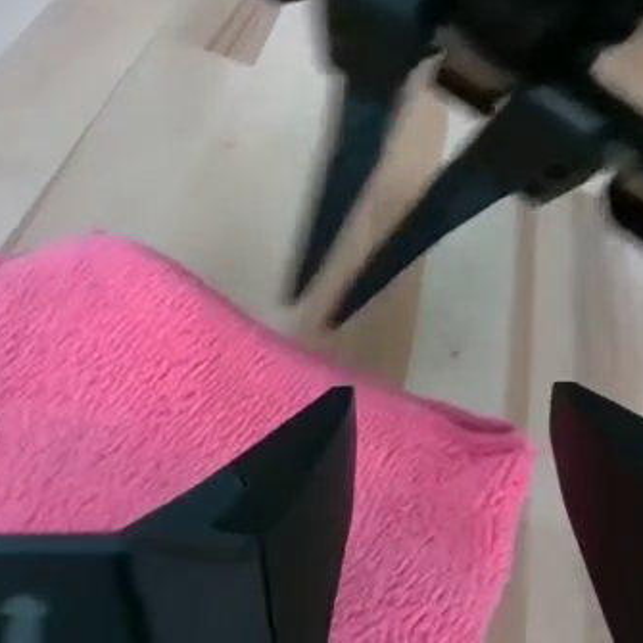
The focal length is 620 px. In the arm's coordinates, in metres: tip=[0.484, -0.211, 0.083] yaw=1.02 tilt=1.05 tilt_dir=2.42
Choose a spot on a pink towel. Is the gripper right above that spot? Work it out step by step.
Pink towel: at (39, 384)
Going straight down, the gripper lands at: (346, 548)
Error right in the image ≈ -0.090 m
Error up in the image ≈ 0.035 m
Image right, in the arm's axes = (cos(yaw), sin(yaw)) = (cos(1.02), sin(1.02)) = (0.523, 0.852)
Image up, in the arm's axes = (-sin(yaw), cos(yaw)) = (-0.852, 0.523)
Move = error right × image right + error up × image up = -0.090 × (0.523, 0.852) + 0.035 × (-0.852, 0.523) = (-0.077, -0.058) m
New position = tip + move = (0.484, -0.211) + (-0.077, -0.058) = (0.407, -0.269) m
Distance to move = √((-0.077)² + (-0.058)²) = 0.096 m
Lined up (within 0.02 m)? 0.096 ≥ 0.02, so no
